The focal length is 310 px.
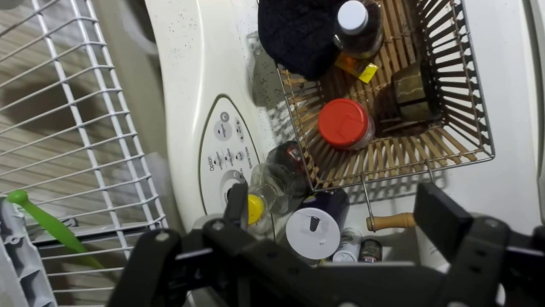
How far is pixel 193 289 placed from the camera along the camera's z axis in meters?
0.114

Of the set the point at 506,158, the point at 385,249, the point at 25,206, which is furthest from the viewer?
the point at 385,249

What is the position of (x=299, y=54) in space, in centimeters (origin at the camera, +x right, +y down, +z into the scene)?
(3.8, -15.9, 49.0)

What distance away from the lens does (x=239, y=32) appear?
1.981 ft

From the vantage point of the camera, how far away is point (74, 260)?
0.414 metres

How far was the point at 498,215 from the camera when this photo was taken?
0.517m

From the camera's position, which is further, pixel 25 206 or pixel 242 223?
pixel 25 206

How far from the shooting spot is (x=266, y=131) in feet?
2.031

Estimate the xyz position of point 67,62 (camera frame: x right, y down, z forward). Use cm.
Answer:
(-43.0, -19.4, 64.9)

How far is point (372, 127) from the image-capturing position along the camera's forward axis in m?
0.488

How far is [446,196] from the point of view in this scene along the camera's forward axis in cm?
14.0

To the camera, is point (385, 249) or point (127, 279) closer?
point (127, 279)

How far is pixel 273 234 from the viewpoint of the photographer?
0.612 m

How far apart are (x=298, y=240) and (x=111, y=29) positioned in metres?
0.689

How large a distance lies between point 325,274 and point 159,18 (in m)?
0.610

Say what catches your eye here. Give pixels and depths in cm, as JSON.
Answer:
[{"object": "green knife", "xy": [55, 228], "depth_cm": 37.4}]

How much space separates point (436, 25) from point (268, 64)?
289mm

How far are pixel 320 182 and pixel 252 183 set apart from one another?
12.5cm
